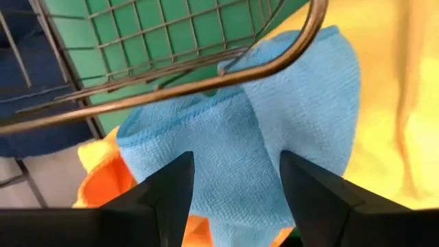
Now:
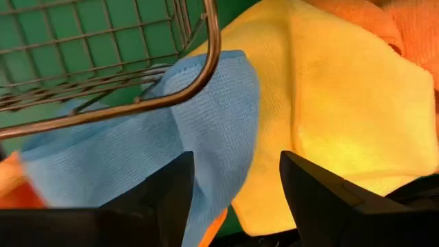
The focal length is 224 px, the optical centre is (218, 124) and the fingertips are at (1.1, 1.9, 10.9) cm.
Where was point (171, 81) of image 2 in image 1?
[259, 53]
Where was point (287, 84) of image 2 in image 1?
[397, 65]
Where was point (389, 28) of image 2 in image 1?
out of view
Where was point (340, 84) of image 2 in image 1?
out of view
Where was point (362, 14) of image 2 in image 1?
out of view
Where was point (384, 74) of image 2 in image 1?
out of view
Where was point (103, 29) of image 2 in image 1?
[182, 16]
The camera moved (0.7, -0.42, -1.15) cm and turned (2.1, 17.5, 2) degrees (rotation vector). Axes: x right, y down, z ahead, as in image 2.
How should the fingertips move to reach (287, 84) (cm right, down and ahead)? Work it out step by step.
Same point in image 1: (397, 65)
Lens distortion: small, but there's too little parallax to triangulate reliably
Depth by eye ≈ 16.0 cm
Right of the camera = (x − centre x) × depth / focal length = (287 − 218) × 16.0 / 224 = 4.9 cm
Down from the camera = (y − centre y) × depth / focal length = (84 − 124) × 16.0 / 224 = -2.9 cm
From the fingertips = (right, down, depth) − fingertips = (4.9, -2.9, 16.0) − (1.1, 1.9, 10.9) = (3.8, -4.8, 5.1) cm
Between the fingers? no
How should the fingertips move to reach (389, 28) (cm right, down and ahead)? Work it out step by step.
Same point in image 1: out of view, so can't triangulate
Depth by eye ≈ 15.0 cm
Right of the camera ≈ 11.6 cm
Down from the camera ≈ -6.5 cm
From the fingertips = (right, down, depth) − fingertips = (11.6, -6.5, 15.0) − (1.1, 1.9, 10.9) = (10.5, -8.4, 4.1) cm
Between the fingers? no
